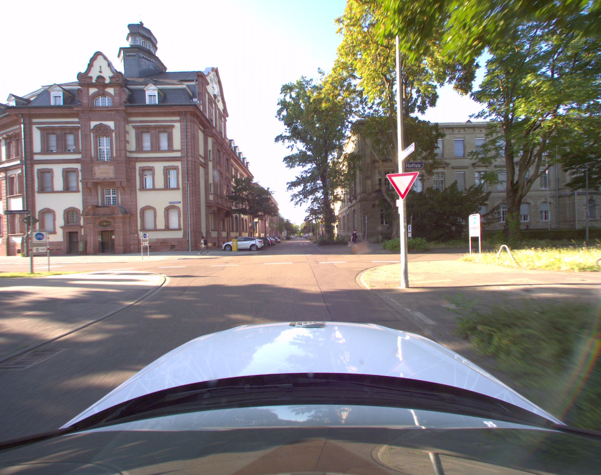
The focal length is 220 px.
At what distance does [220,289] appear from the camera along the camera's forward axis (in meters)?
6.74

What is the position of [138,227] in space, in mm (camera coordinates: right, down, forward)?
(-17841, -903, 24130)

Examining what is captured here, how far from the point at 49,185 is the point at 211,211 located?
1653 cm

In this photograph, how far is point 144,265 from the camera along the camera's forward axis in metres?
13.9

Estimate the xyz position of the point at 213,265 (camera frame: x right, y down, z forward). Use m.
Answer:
(-5.10, 1.65, 12.62)

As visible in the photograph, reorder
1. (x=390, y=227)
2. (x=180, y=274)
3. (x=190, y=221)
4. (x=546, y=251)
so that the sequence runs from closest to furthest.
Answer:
(x=180, y=274)
(x=546, y=251)
(x=190, y=221)
(x=390, y=227)

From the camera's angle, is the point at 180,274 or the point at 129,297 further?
the point at 180,274

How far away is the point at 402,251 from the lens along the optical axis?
59.9 feet

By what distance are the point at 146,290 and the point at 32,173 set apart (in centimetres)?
3046

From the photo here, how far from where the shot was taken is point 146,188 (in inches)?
961

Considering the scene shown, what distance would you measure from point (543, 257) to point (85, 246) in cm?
3597

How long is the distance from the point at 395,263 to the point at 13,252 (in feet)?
134

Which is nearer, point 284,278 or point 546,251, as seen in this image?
point 284,278

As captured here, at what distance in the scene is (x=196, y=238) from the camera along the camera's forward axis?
78.7 feet

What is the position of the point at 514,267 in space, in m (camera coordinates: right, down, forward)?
(8.14, 1.18, 8.71)

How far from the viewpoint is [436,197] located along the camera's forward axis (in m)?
21.9

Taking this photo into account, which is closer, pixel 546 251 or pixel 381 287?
pixel 381 287

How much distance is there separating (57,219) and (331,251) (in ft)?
95.7

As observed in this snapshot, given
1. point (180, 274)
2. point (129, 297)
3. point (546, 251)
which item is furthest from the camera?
point (546, 251)

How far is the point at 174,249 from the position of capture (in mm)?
24135

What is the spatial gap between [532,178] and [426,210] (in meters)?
8.61

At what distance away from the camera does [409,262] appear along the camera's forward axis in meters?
11.9

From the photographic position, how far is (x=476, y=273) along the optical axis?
7738 mm
